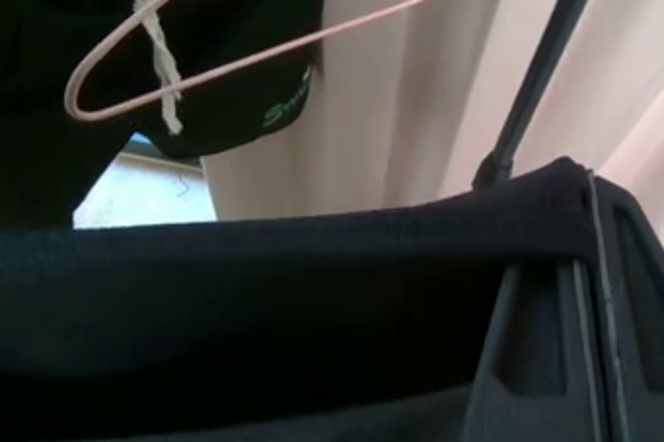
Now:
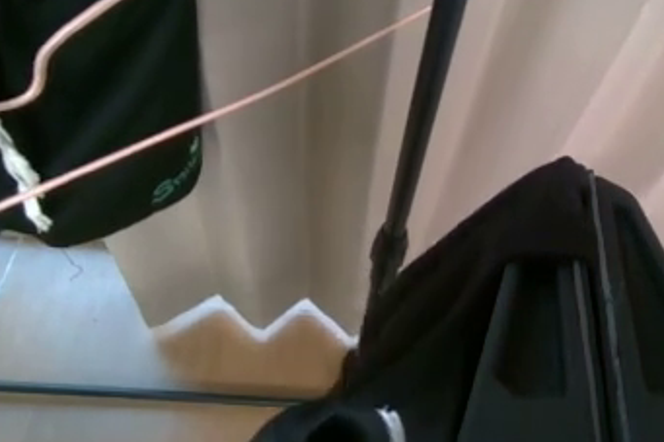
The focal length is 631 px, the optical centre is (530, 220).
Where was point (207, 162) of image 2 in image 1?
[312, 96]
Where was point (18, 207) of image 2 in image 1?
[158, 102]
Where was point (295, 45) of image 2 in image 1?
out of view
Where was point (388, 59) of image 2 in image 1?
[499, 0]
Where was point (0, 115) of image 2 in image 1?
[168, 9]
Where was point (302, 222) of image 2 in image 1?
[383, 166]
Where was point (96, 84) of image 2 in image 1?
out of view
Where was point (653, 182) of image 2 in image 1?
out of view
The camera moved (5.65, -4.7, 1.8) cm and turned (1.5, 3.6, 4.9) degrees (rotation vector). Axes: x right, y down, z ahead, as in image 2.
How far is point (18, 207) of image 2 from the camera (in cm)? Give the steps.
In image 1: (158, 102)
Lens distortion: too large to triangulate
Estimated depth: about 52.7 cm
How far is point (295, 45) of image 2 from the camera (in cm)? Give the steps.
In image 1: out of view, so can't triangulate
Estimated depth: about 77.3 cm
